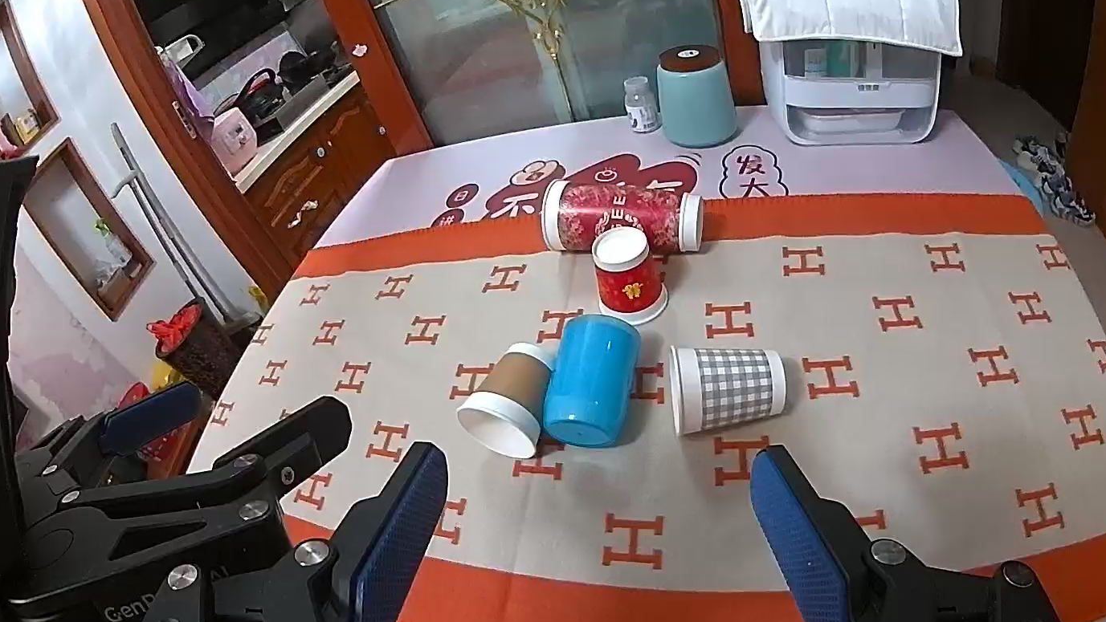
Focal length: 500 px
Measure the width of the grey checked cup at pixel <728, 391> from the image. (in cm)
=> About 6.6 centimeters.
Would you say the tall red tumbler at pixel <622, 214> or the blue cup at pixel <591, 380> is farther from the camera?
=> The tall red tumbler.
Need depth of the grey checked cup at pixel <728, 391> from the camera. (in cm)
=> About 38.9 centimeters.
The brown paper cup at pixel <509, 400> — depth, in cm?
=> About 42.9 centimeters.
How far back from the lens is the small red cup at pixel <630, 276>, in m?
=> About 0.496 meters.
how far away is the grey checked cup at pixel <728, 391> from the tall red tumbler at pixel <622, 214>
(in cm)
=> About 26.0 centimeters.
